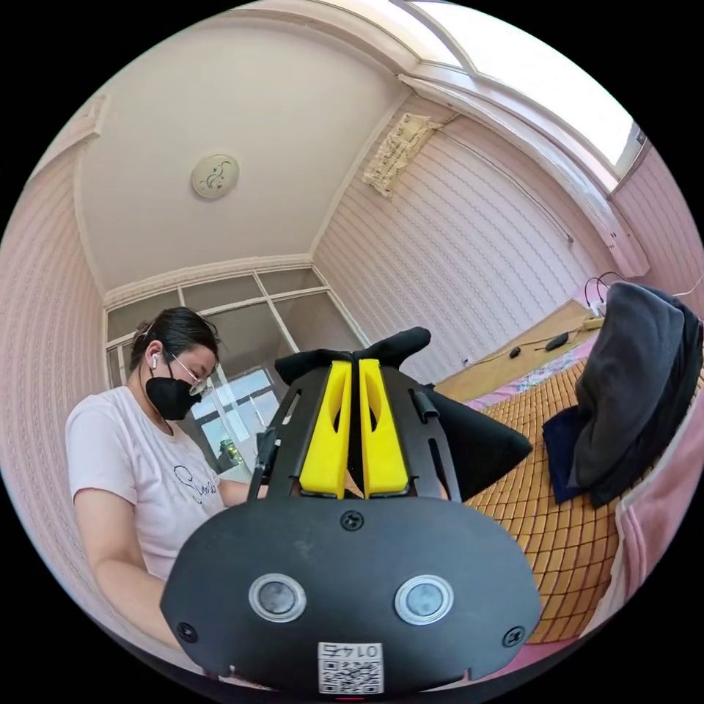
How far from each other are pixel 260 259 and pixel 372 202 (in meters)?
1.784

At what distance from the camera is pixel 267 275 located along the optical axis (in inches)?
111.44

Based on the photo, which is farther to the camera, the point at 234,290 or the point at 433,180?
the point at 234,290

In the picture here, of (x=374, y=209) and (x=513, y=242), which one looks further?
(x=374, y=209)

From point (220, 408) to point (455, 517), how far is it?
2.517 metres

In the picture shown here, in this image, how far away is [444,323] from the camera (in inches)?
88.47

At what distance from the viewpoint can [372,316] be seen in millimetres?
2892

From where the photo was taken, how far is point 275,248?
271.7 centimetres

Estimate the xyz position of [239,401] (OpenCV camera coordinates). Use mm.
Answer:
(-1336, 476, 2148)

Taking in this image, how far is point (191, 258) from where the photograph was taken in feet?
6.488

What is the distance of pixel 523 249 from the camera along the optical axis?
1.386 m

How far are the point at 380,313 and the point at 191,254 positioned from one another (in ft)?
8.736

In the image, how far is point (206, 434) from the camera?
1850mm

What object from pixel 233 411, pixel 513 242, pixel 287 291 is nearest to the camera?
pixel 513 242

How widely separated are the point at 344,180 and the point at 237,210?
4.818ft

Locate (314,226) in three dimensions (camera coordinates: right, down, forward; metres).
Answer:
(-0.620, -2.016, 2.730)

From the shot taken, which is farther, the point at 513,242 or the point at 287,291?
the point at 287,291

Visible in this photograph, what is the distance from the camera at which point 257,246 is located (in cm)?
249.4

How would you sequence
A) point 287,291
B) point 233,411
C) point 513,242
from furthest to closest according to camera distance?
1. point 287,291
2. point 233,411
3. point 513,242

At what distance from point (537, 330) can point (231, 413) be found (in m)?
3.131

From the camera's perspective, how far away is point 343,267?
2.899 m

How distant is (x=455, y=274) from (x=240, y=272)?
2.838m

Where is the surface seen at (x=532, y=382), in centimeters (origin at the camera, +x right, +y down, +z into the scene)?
(91.4, 11.4, 82.6)
